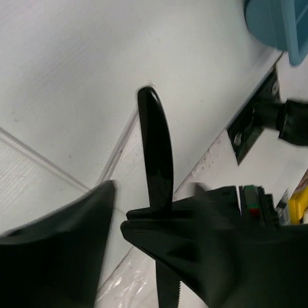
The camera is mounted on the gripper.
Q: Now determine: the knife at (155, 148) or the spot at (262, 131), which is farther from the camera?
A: spot at (262, 131)
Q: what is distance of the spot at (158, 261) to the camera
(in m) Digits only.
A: 0.171
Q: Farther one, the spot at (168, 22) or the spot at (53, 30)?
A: spot at (168, 22)
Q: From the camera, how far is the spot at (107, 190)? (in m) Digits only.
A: 0.137
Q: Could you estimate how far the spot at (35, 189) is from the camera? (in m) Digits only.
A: 0.269
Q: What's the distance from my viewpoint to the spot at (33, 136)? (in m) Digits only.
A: 0.253
